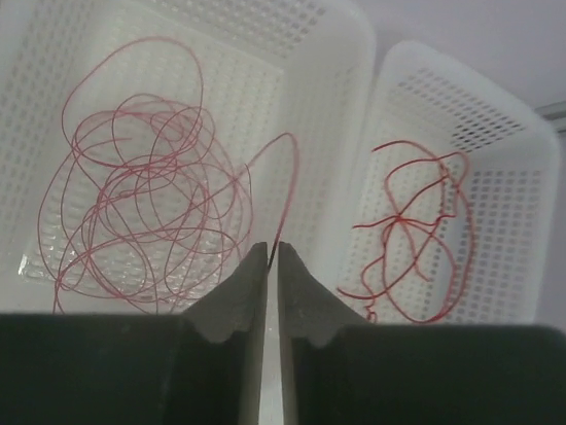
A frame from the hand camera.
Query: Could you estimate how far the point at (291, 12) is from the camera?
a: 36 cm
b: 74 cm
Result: a
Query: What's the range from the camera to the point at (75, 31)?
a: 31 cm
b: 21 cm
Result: a
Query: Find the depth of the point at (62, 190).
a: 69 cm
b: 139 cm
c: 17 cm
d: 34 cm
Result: d
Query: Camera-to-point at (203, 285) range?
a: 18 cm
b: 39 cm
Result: b
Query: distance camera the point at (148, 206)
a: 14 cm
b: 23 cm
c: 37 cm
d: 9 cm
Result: c
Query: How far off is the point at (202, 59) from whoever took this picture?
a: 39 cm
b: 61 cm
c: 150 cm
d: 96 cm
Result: a
